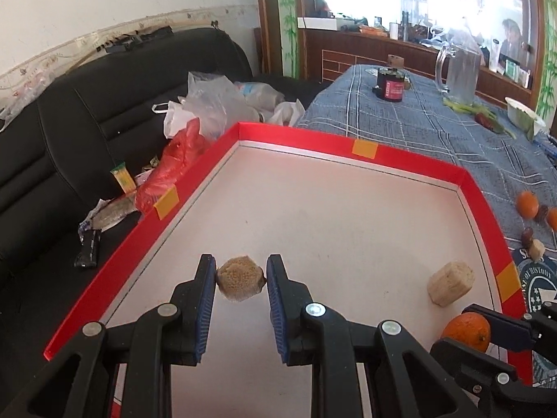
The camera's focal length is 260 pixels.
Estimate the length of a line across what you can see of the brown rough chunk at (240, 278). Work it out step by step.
Real span ≈ 2.2 cm
Opposite edges: (230, 258), (250, 298)
Span in the image = √((250 − 230)² + (298 − 258)²) = 45 px
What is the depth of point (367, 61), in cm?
94.9
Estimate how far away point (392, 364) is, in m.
0.048
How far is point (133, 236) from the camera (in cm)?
14.1
